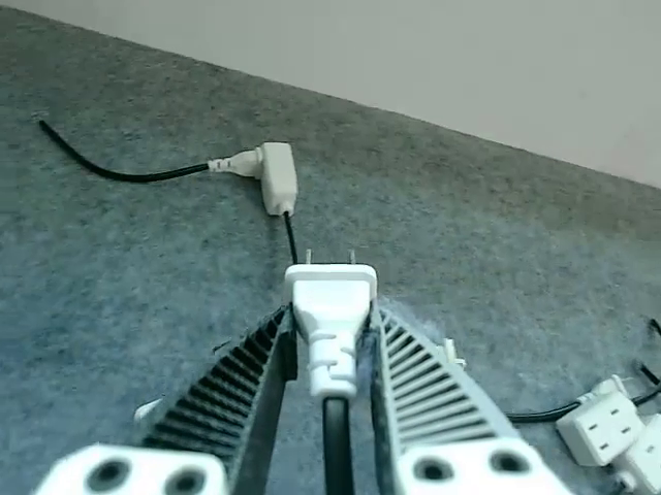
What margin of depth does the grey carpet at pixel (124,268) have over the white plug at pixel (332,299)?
Approx. 14.6 cm.

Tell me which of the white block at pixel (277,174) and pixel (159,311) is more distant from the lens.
The white block at pixel (277,174).

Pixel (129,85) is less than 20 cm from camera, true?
Nope.

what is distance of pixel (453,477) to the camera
Approx. 7.0 cm.

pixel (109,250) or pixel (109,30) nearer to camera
Pixel (109,250).

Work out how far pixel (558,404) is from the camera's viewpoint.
Approx. 31.2 cm.

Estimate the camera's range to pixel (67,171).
Approx. 29.9 cm.

